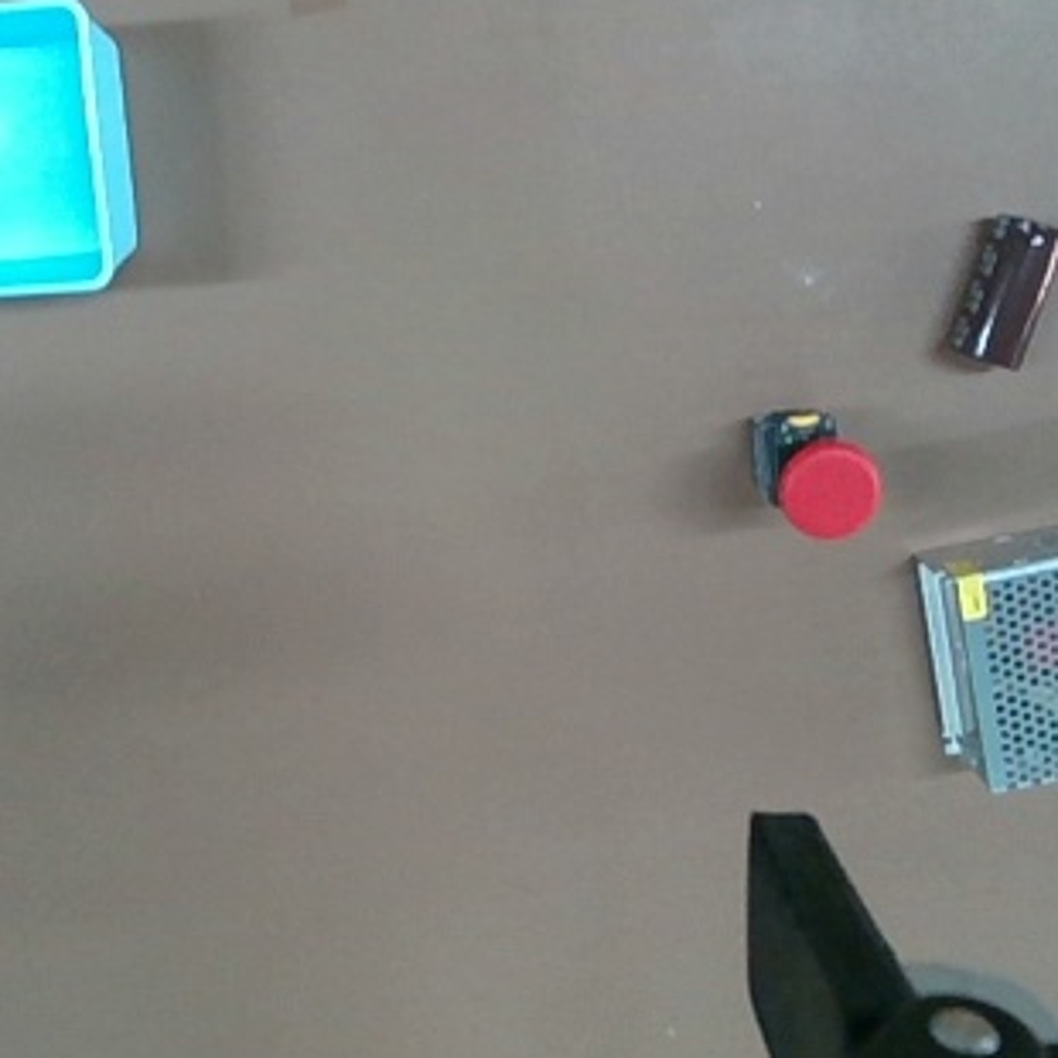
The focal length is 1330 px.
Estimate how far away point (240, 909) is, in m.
0.61
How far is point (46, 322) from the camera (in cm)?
57.4
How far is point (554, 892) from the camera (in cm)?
61.2
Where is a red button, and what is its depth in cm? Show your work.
Location: (827, 486)
Edge pixels: (779, 489), (882, 489)
Span in the image = 882 - 779 = 103 px
Actual span ≈ 3.9 cm
Depth = focal length × actual span / span in the image = 1330 × 3.9 / 103 = 50.4 cm
